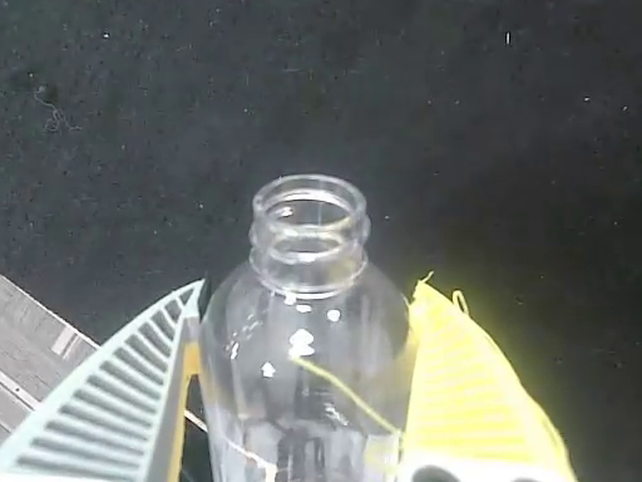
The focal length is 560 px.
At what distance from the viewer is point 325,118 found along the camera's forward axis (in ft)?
0.669

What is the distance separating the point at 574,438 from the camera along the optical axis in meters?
0.211

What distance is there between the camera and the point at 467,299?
0.699 feet

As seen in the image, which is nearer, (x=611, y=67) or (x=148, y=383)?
(x=148, y=383)

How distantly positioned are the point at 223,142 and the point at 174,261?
0.174 ft

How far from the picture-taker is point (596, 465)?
0.690 feet

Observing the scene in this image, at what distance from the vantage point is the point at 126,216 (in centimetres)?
22.1

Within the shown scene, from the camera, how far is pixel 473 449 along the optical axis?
0.089 meters

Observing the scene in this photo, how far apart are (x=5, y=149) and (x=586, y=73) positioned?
215 mm

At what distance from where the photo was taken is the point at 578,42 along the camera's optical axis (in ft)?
0.628

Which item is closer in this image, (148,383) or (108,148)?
(148,383)

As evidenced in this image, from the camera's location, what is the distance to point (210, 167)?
0.211 m

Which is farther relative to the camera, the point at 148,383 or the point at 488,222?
the point at 488,222

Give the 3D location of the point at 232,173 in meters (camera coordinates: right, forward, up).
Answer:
(-0.033, 0.211, 0.025)

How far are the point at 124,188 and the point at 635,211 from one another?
18.2 cm

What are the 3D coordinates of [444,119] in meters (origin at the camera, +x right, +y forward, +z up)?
(0.044, 0.202, 0.043)

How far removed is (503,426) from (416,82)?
5.43 inches

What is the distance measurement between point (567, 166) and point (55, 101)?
0.609ft

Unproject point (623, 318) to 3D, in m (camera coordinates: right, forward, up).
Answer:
(0.103, 0.199, -0.026)

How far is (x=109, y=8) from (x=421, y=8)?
0.108 metres

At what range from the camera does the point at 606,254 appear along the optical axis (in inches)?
7.74
